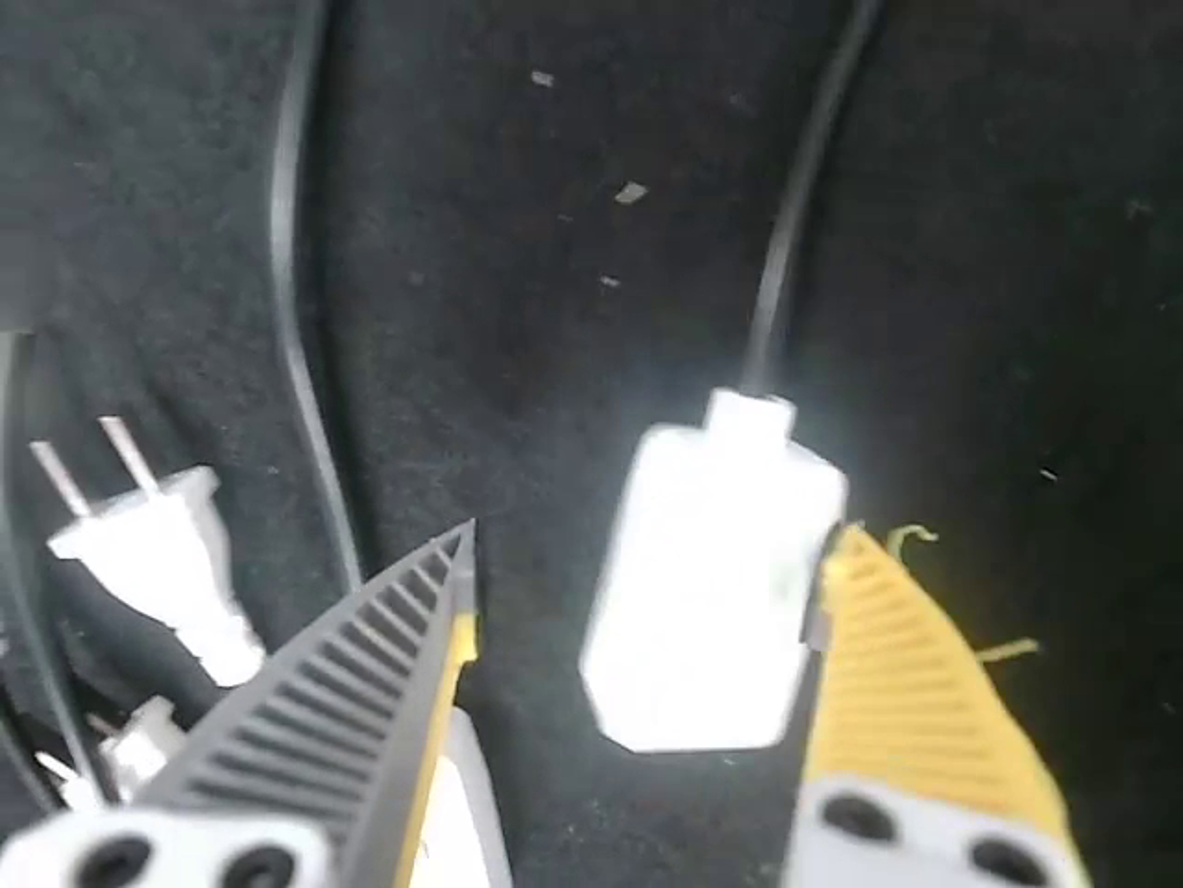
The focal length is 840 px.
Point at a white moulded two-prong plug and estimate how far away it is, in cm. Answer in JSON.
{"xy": [154, 541], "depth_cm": 12.5}
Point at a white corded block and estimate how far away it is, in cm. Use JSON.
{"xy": [692, 665], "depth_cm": 12.4}
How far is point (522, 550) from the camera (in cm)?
13.4
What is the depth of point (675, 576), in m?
0.119
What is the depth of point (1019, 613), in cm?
13.5
